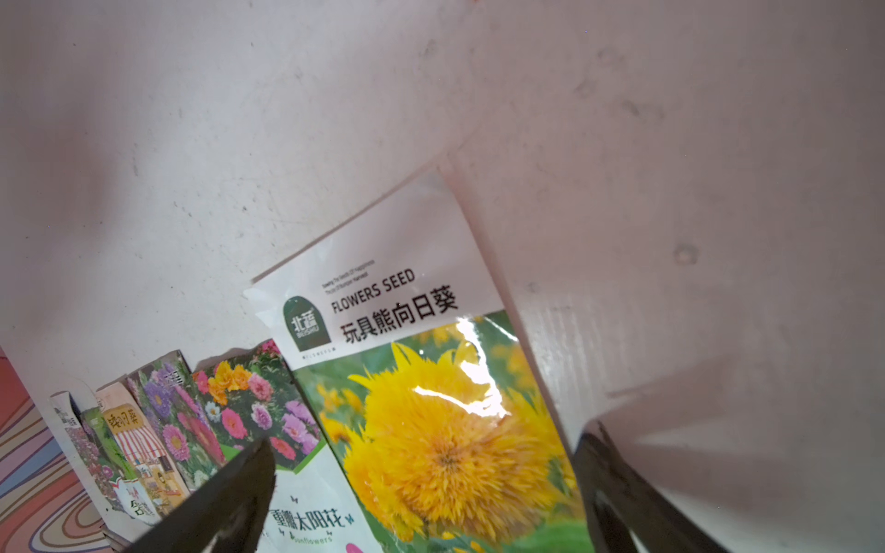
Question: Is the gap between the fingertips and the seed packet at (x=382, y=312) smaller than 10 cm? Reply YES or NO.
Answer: YES.

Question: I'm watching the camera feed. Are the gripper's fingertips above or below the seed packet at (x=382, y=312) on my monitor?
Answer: Below.

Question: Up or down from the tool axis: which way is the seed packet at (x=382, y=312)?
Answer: Up.

